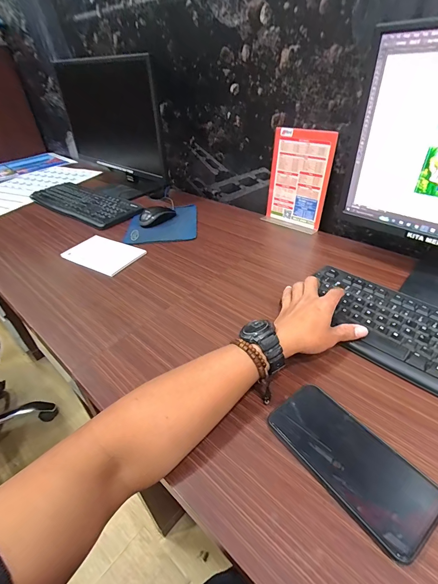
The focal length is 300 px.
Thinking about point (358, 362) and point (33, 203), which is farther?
point (33, 203)

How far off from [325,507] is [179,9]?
103.1cm

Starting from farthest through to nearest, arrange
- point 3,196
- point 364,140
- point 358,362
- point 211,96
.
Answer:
point 3,196, point 211,96, point 364,140, point 358,362

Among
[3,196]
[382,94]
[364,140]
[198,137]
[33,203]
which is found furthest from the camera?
[3,196]

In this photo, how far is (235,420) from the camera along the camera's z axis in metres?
0.36

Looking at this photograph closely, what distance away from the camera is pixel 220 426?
350 mm

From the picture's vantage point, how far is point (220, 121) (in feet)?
2.65

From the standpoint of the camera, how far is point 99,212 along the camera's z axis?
2.824 feet

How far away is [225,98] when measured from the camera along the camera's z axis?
76.7cm

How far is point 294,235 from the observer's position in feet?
2.43

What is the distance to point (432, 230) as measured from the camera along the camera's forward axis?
0.49 m

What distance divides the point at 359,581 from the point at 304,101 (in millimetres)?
756

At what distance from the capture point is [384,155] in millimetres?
494

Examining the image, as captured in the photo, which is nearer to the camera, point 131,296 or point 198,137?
point 131,296

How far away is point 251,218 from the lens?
794mm

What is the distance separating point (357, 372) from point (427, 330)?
12.4 cm

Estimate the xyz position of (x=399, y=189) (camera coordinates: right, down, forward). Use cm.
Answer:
(30.0, -17.1, 50.2)

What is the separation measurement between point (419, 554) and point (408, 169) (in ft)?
1.61

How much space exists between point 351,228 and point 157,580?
3.445 ft

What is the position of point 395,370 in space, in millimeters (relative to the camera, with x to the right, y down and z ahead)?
(230, 103, 392)

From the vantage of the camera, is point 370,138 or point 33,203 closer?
point 370,138

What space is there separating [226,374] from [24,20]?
179.9 cm

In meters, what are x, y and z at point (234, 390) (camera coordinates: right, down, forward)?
(0.017, 0.110, 0.336)
